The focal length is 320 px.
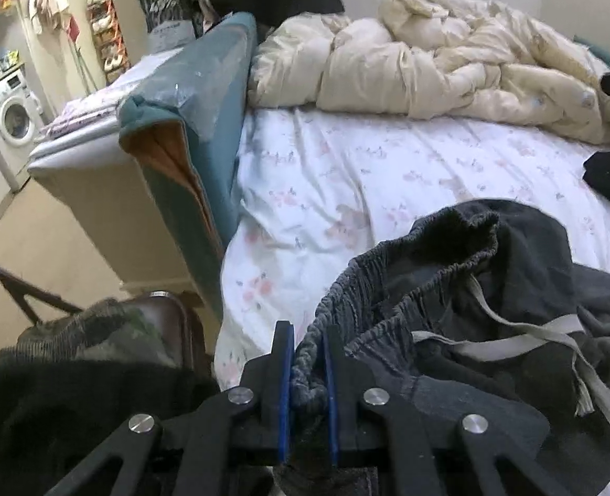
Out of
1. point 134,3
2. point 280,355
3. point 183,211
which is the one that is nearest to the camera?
point 280,355

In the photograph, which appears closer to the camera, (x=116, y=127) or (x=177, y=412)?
(x=177, y=412)

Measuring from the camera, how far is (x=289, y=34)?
741 millimetres

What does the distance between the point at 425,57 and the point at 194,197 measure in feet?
1.840

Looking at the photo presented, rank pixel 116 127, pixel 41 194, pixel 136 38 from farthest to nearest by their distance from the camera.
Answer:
pixel 41 194 > pixel 136 38 > pixel 116 127

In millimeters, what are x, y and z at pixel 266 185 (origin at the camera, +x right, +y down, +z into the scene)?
(-54, -87, 440)

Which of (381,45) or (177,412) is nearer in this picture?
(177,412)

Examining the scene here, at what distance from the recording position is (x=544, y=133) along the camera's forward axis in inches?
22.97

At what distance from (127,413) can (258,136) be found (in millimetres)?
488

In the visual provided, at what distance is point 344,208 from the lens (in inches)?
16.76

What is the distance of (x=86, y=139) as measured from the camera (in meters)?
0.463

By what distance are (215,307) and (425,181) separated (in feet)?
1.211

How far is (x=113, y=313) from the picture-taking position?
0.278 m

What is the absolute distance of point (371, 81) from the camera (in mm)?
574

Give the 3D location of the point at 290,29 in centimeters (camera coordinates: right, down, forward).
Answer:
(-3.9, -60.3, 74.8)

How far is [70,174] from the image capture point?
1.626 ft

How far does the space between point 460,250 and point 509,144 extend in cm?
48.4

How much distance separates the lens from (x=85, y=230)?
636 mm

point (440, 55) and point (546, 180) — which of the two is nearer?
point (546, 180)

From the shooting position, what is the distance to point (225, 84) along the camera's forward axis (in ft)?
1.248

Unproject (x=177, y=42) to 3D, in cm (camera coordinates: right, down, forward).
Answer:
(-49.6, -79.7, 100.1)

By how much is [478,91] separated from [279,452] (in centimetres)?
79.5

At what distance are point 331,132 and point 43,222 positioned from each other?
5.465ft
